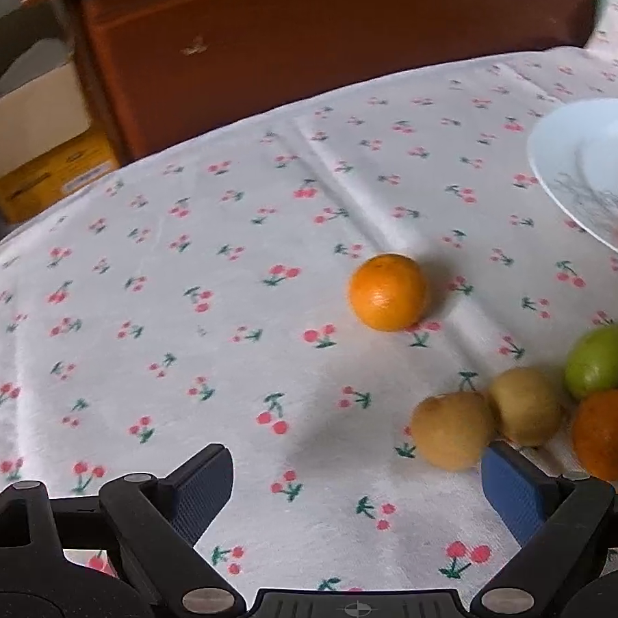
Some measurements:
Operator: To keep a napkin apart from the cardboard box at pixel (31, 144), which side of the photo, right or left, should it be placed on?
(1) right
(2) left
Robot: 1
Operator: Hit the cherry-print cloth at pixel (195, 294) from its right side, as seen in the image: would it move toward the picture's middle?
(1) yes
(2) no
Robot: 2
